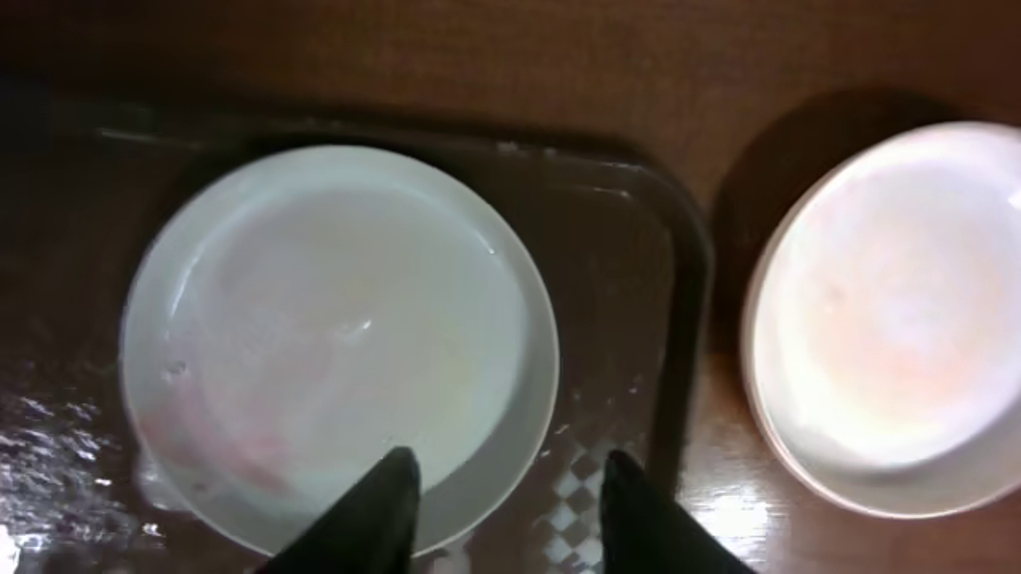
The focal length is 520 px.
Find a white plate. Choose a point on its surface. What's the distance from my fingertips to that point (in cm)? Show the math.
Where the fingertips would meet: at (504, 475), depth ≈ 9.5 cm
White plate: at (902, 303), depth ≈ 26.6 cm
Ahead = object depth - fingertip depth = 26.6 - 9.5 = 17.1 cm
Right of the fingertips ≈ 20.6 cm
Down from the fingertips ≈ -2.5 cm
Straight-line distance = √(ahead² + right² + down²) = √(17.1² + 20.6² + (-2.5)²) = 26.9 cm
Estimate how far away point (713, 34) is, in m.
0.254
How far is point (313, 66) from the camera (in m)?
0.240
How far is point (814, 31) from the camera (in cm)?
25.8
